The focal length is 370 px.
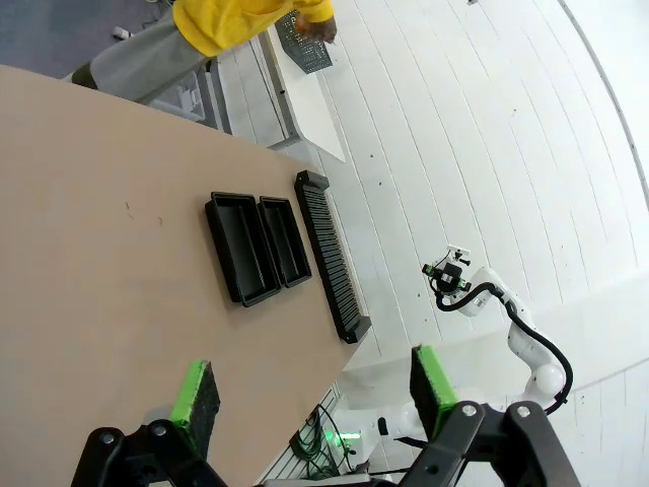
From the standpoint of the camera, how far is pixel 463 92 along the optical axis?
6.240 feet

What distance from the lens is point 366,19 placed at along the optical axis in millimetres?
2070

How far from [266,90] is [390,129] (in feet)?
3.118

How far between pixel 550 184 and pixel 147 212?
2.035m

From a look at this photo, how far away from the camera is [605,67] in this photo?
5.015 feet

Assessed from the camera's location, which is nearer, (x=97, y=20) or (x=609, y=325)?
(x=97, y=20)

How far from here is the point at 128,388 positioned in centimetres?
33.5

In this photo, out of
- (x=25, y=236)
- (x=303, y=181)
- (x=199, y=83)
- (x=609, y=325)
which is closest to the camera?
(x=25, y=236)

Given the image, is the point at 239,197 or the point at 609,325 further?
the point at 609,325

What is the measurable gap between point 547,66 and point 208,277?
2205 millimetres

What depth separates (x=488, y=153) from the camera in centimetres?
188.3

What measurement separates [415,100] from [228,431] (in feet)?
6.648

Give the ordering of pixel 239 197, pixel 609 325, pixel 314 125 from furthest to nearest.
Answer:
pixel 609 325 → pixel 314 125 → pixel 239 197

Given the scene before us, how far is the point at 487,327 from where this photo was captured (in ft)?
6.270

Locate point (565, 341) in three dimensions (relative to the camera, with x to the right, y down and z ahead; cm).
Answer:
(136.5, 52.4, 170.8)

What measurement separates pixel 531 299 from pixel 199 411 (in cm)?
210.9

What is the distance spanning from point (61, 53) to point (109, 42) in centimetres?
38.9

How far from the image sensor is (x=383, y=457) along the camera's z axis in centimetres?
219.6

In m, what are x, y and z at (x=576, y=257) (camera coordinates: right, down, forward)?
(1.427, 0.050, 1.724)

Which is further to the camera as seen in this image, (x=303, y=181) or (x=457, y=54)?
(x=457, y=54)

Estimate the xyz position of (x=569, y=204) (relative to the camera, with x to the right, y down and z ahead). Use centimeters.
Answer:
(138.9, -24.7, 173.7)

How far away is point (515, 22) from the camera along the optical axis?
68.05 inches

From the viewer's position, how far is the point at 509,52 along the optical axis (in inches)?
69.85
